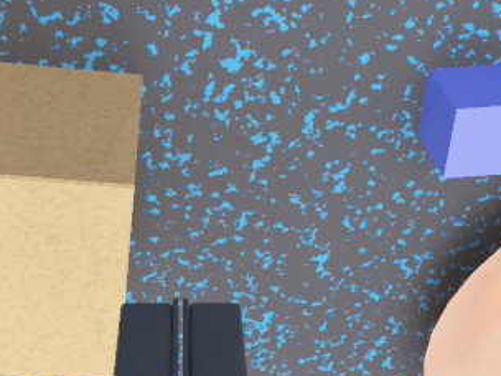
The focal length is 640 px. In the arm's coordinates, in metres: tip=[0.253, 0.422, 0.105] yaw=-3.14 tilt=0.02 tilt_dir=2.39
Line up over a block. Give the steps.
Block: at (478, 121)
Going straight down, the gripper lands at: (176, 21)
Error right in the image: about 0.100 m
Error up in the image: about -0.023 m
Image right, in the arm's axes = (cos(yaw), sin(yaw)) = (cos(-3.14), sin(-3.14)) = (-1.000, -0.002)
Image up, in the arm's axes = (-sin(yaw), cos(yaw)) = (0.002, -1.000)
Move = error right * image right + error up * image up = 0.100 * (-1.000, -0.002) + (-0.023) * (0.002, -1.000) = (-0.100, 0.023) m
Target = tip + move = (0.253, 0.422) + (-0.100, 0.023) = (0.153, 0.445) m
Length of the move = sqrt((-0.100)^2 + 0.023^2) = 0.103 m
Lined up before moving (within 0.02 m)? 0.103 >= 0.02, so no
